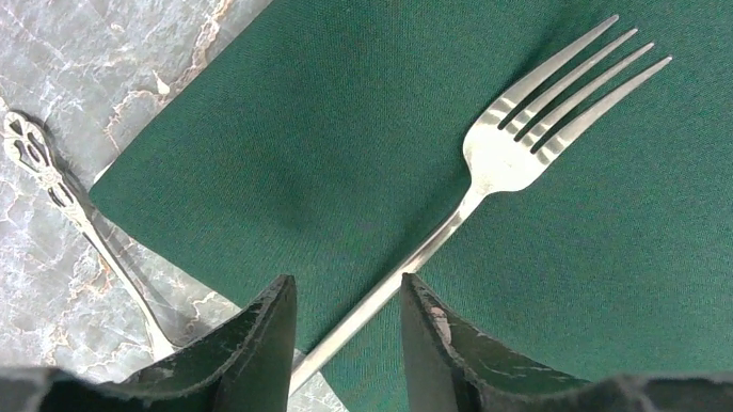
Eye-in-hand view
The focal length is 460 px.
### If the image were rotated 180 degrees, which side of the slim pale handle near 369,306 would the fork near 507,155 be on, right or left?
left

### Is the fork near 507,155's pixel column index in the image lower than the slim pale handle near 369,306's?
no

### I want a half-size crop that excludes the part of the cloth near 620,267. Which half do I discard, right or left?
right

